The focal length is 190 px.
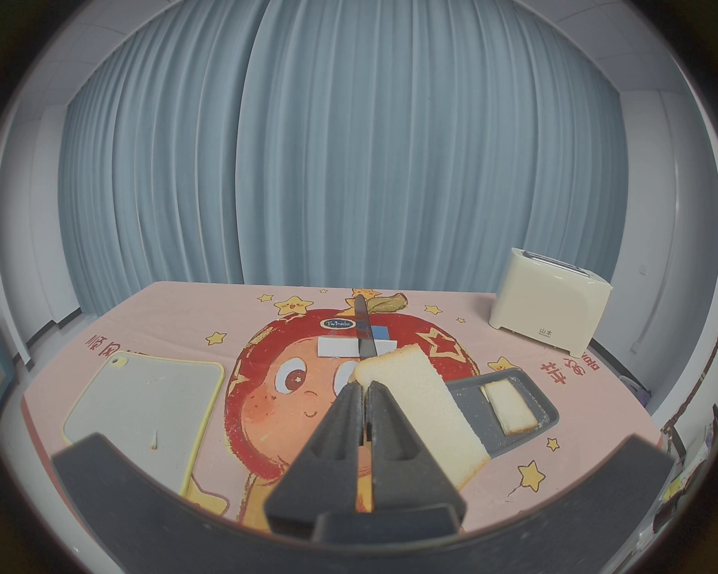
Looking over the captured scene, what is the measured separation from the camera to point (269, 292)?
45.8 centimetres

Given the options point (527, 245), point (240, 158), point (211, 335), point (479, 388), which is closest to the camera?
point (479, 388)

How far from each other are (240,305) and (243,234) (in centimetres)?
64.5

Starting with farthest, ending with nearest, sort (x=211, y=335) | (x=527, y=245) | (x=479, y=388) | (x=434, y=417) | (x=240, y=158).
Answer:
(x=527, y=245) > (x=240, y=158) > (x=211, y=335) > (x=479, y=388) > (x=434, y=417)

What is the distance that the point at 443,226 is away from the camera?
2.976ft

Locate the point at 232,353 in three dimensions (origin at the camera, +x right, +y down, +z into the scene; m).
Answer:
(-0.195, 0.103, 0.260)

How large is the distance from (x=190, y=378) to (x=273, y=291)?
0.291 meters

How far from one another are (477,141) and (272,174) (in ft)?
3.385

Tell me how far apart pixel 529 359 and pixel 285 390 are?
397mm

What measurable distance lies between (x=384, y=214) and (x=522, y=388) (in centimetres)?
84.9

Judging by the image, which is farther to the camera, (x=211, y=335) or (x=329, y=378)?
(x=211, y=335)

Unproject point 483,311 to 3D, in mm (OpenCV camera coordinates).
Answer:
(303, 59, 425)

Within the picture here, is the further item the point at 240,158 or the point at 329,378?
the point at 240,158

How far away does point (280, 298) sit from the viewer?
438 millimetres

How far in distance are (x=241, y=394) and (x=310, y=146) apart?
0.967m

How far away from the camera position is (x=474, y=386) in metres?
0.218

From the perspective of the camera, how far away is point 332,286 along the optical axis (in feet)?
3.396

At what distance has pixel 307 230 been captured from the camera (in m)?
0.932

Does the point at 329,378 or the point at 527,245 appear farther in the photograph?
the point at 527,245

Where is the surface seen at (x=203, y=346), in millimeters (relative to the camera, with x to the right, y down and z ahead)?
(-256, 98, 262)

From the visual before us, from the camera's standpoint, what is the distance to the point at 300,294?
0.459 meters

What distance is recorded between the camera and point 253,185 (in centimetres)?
80.3

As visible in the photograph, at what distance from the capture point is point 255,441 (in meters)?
0.151
